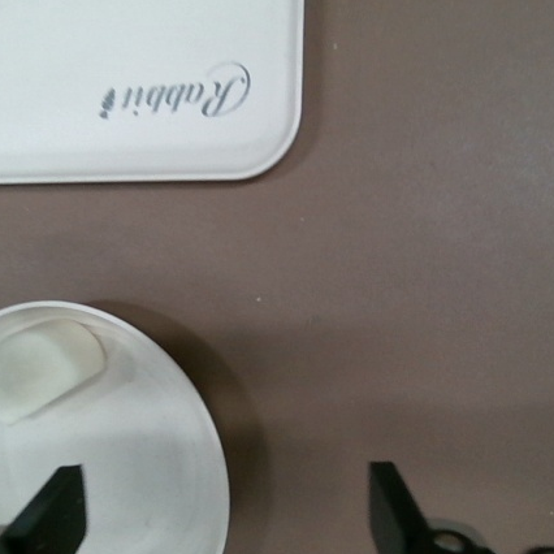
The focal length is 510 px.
Operator: Relative to the hand, does the plate at (137, 425) fall on the left or right? Answer in JSON.
Robot: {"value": "left"}
Operator: How far should the end effector advance along its axis to be level with the plate at (137, 425) (inches)? Round it. Answer in JSON.
Robot: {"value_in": 4}
